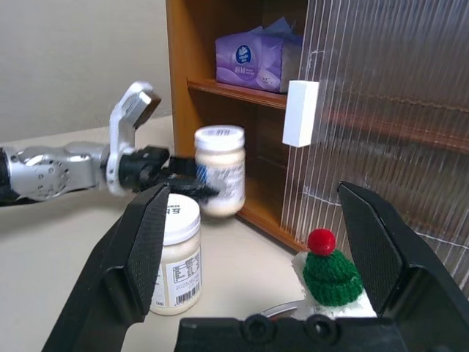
### The white bottle near (x=220, y=155): how long (cm)?
10.6

### How wide is the white bottle near (x=220, y=155), so I know how far to open the claw (cm)?
5.5

